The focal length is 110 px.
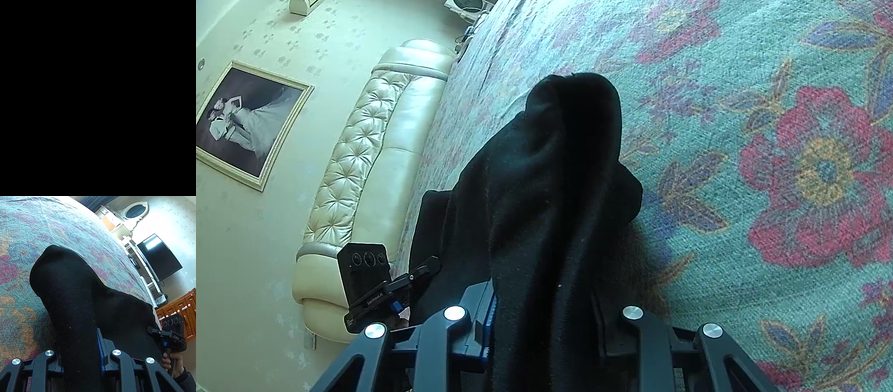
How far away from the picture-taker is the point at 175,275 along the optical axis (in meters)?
1.486

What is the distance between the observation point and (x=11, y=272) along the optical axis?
9.0 cm

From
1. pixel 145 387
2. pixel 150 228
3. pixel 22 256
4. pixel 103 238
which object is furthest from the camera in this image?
pixel 150 228

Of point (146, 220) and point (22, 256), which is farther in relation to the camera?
point (146, 220)

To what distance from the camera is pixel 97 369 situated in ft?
0.225

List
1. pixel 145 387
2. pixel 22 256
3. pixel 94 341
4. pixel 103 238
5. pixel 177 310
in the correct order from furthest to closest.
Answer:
pixel 177 310 > pixel 103 238 > pixel 22 256 > pixel 94 341 > pixel 145 387

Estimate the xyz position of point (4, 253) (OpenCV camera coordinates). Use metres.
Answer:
(-0.106, -0.053, 0.090)

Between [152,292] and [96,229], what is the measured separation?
52.06 inches

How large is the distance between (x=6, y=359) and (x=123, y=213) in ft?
9.920

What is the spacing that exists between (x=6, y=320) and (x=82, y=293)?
71 mm

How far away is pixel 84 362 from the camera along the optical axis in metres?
0.066

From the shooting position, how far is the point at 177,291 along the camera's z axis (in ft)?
4.745

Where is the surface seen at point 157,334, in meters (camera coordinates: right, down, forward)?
(0.150, 0.093, 0.233)

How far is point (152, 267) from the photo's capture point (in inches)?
61.58

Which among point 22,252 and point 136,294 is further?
point 136,294

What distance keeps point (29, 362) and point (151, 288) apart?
1722 mm

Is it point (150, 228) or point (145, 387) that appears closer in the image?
point (145, 387)

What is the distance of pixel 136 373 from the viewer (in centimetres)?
6.3

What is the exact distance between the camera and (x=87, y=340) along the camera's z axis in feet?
0.249

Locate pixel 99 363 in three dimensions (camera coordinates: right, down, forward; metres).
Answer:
(0.003, 0.051, 0.071)

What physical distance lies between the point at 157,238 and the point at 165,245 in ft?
0.683

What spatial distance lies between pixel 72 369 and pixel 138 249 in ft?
6.763

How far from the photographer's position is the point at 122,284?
0.410m
